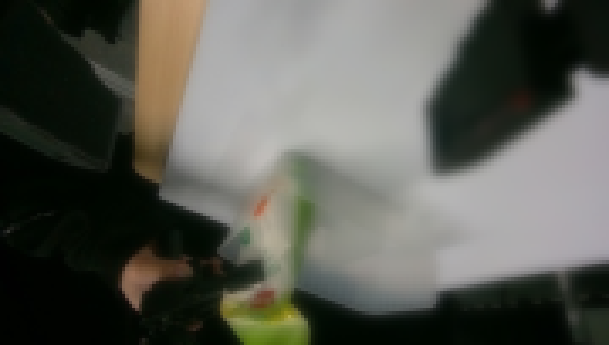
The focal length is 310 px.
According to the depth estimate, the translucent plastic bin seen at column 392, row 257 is 43.1 cm from the camera.
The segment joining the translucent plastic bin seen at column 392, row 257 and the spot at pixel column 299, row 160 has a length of 21.2 cm.
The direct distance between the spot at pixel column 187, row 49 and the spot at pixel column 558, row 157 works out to 33.2 cm.
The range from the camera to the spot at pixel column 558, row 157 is 25.8 cm.
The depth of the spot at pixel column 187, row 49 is 27.9 cm.
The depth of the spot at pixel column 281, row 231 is 29.9 cm.
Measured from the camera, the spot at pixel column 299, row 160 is 32.4 cm away.
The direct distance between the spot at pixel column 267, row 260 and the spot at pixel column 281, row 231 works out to 3.7 cm.
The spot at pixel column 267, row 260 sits 31.1 cm from the camera.
